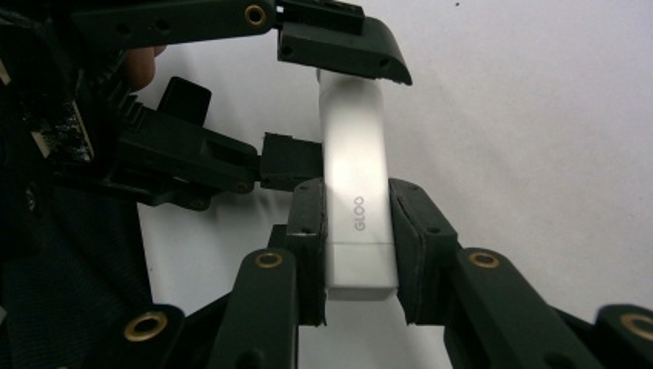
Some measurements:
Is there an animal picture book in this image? No
